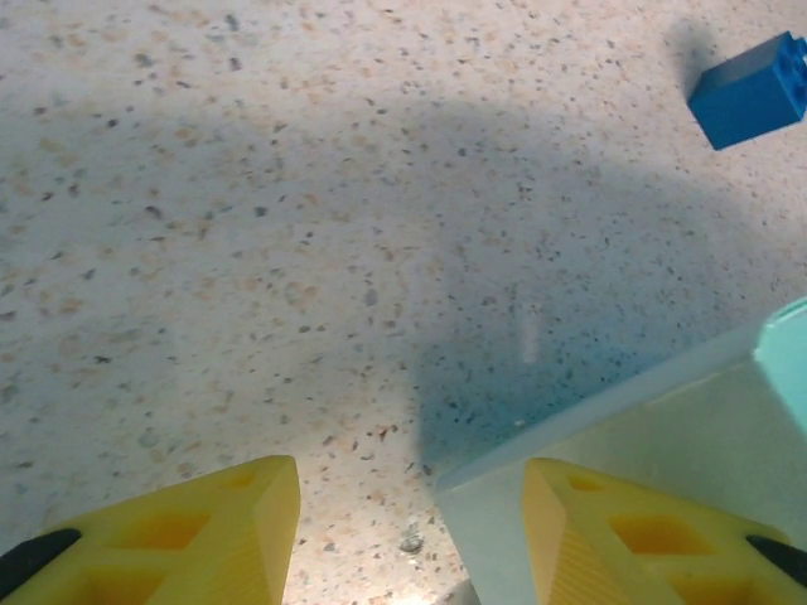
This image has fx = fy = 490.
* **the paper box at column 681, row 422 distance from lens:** 3.1 inches.
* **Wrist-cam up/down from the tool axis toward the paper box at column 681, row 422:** Up.
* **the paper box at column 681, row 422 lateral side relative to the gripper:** Right.
